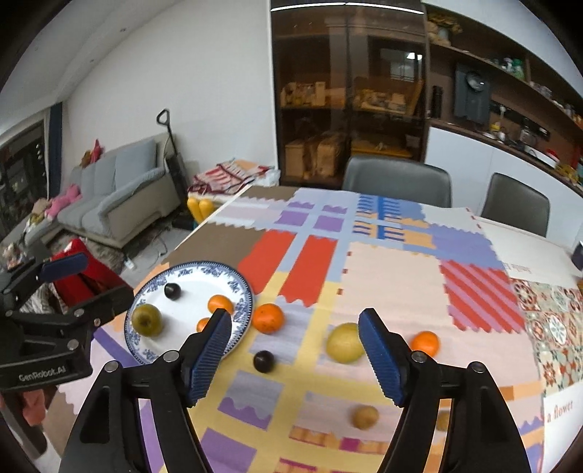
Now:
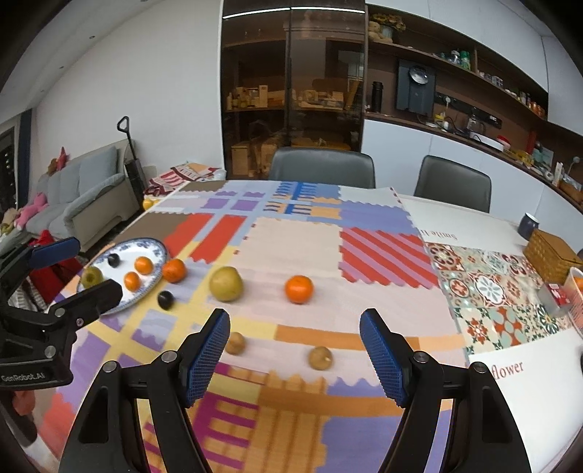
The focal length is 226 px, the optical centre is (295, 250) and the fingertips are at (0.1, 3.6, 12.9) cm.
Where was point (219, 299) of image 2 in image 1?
[335, 359]
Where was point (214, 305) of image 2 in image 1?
[328, 367]
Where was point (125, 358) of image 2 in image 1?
[210, 433]
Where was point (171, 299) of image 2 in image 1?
[271, 360]
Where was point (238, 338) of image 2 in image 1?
[370, 411]
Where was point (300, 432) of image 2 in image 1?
out of view
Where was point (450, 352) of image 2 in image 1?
[532, 398]
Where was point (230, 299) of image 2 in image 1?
[349, 359]
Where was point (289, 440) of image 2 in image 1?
out of view
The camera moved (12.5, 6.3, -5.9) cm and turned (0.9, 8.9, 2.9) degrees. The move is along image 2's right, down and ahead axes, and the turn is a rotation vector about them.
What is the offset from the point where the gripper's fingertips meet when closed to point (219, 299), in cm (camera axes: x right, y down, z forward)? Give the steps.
Same point in image 1: (335, 359)
Lens distortion: too large to triangulate
Depth by eye ~ 29.6 cm
Right of the camera ~ -10.5 cm
Down from the camera ~ 6.7 cm
From the fingertips = (right, down, depth) - fingertips = (-10.5, 6.7, 29.6) - (0.1, 3.6, 12.9) = (-10.6, 3.1, 16.7) cm
If I closed now, would that point be between the fingertips? no
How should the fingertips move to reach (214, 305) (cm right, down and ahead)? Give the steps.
Same point in image 1: (328, 367)
Lens distortion: too large to triangulate
Depth by eye ~ 30.1 cm
Right of the camera ~ -11.5 cm
Down from the camera ~ 7.8 cm
From the fingertips = (right, down, depth) - fingertips = (-11.5, 7.8, 30.1) - (0.1, 3.6, 12.9) = (-11.6, 4.2, 17.2) cm
If I closed now, would that point be between the fingertips? no
